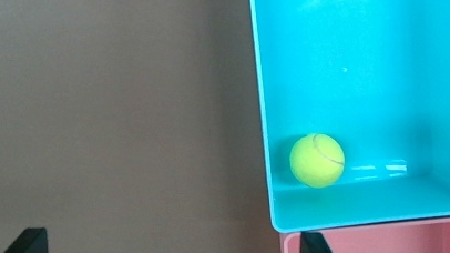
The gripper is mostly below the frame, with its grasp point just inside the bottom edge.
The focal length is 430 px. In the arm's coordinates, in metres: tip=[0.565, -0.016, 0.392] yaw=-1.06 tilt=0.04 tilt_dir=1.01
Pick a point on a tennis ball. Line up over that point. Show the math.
Tennis ball: at (317, 160)
Where the gripper would land: (200, 107)
Offset right in the picture: about 0.139 m
Offset up in the picture: about -0.059 m
Picture right, in the arm's axes = (cos(yaw), sin(yaw)) = (cos(-1.06), sin(-1.06)) = (0.489, -0.872)
Picture up, in the arm's axes = (-sin(yaw), cos(yaw)) = (0.872, 0.489)
Move = offset right * picture right + offset up * picture up = 0.139 * (0.489, -0.872) + (-0.059) * (0.872, 0.489) = (0.017, -0.150) m
Target = tip + move = (0.565, -0.016) + (0.017, -0.150) = (0.582, -0.166) m
Length of the move = sqrt(0.017^2 + (-0.150)^2) = 0.151 m
Already lined up (within 0.02 m)? 0.151 >= 0.02, so no
